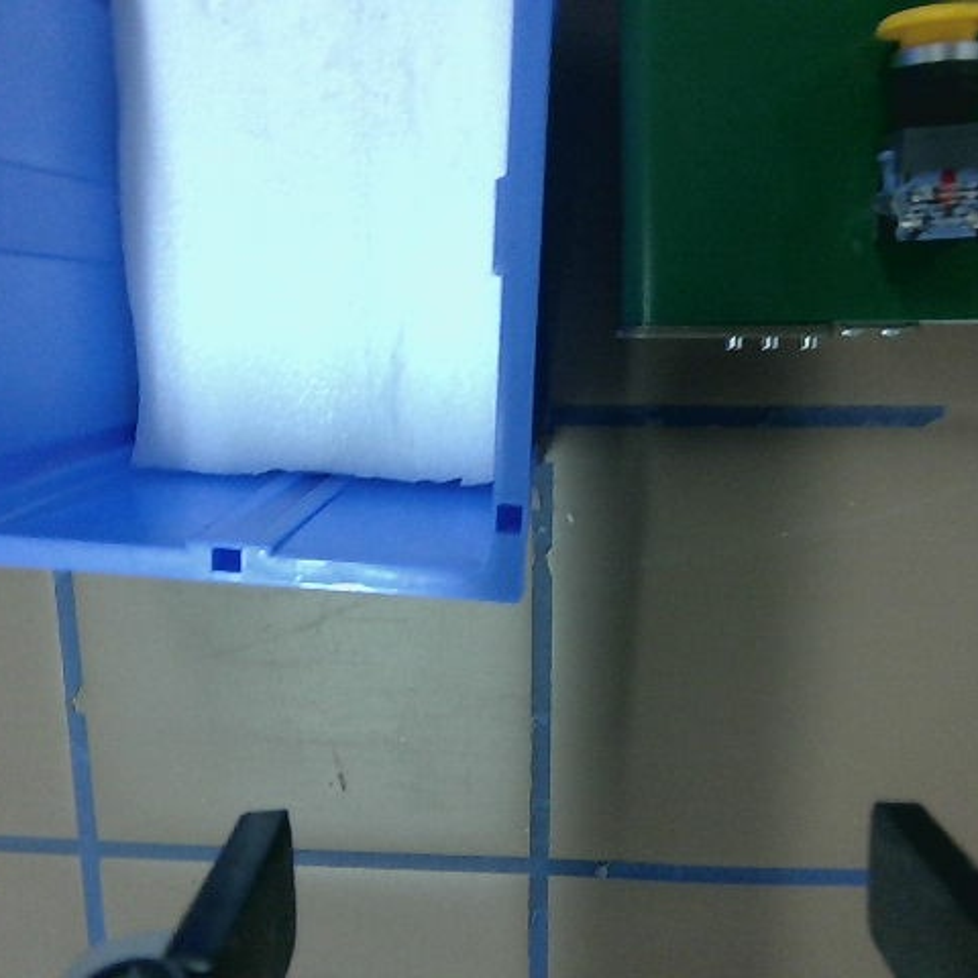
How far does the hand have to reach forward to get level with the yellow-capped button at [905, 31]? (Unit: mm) roughly 195 millimeters
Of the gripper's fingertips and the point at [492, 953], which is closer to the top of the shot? the gripper's fingertips
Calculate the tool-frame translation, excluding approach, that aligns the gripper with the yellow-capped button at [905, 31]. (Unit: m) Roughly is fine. 0.13 meters right and 0.20 meters up
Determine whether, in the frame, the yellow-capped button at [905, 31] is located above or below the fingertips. above
